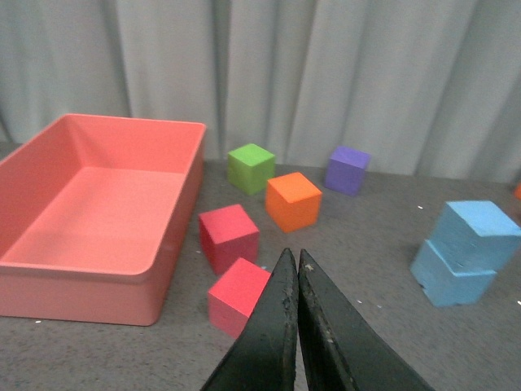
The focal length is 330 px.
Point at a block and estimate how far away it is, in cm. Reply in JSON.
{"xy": [229, 234], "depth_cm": 40.1}
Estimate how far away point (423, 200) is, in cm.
59.9
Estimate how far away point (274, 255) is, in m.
0.461
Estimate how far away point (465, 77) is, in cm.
56.8
